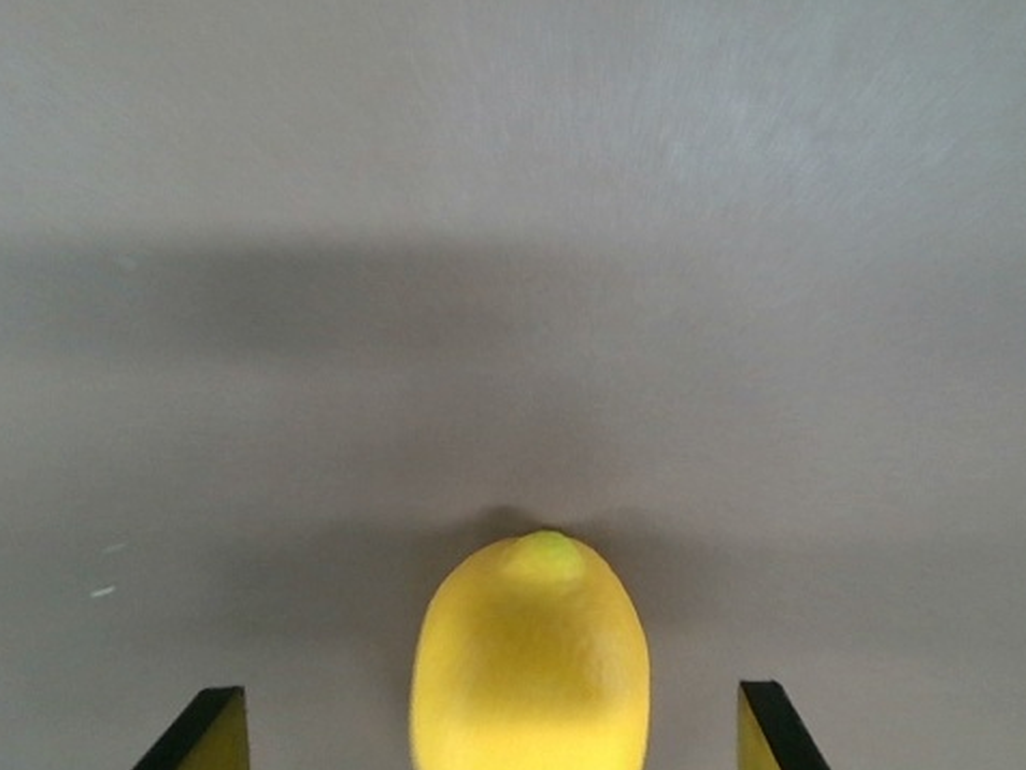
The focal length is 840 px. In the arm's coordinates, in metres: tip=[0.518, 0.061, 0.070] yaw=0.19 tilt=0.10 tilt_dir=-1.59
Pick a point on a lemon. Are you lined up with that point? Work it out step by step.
Lemon: at (532, 728)
Spot straight below the gripper: (502, 622)
Offset right in the picture ≈ 0.007 m
Offset up in the picture ≈ -0.022 m
Picture right, in the arm's axes = (cos(yaw), sin(yaw)) = (cos(0.19), sin(0.19)) = (0.982, 0.189)
Picture up, in the arm's axes = (-sin(yaw), cos(yaw)) = (-0.189, 0.982)
Move = offset right × picture right + offset up × picture up = 0.007 × (0.982, 0.189) + (-0.022) × (-0.189, 0.982) = (0.011, -0.020) m
New position = tip + move = (0.518, 0.061) + (0.011, -0.020) = (0.529, 0.041) m
Distance to move = √(0.011² + (-0.020)²) = 0.023 m
Lined up (within 0.02 m)? 0.023 ≥ 0.02, so no
